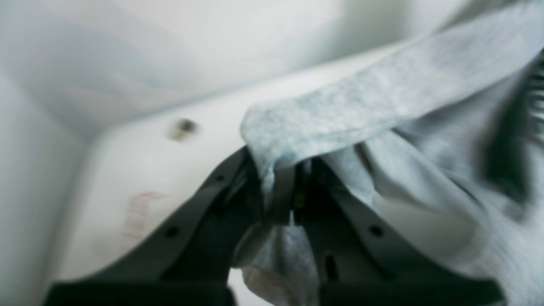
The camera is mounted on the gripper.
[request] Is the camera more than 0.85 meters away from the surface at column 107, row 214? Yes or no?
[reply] no
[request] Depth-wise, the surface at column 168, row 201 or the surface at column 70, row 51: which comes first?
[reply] surface at column 168, row 201
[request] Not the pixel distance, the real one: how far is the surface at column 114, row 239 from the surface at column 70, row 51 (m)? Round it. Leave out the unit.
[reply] 0.41
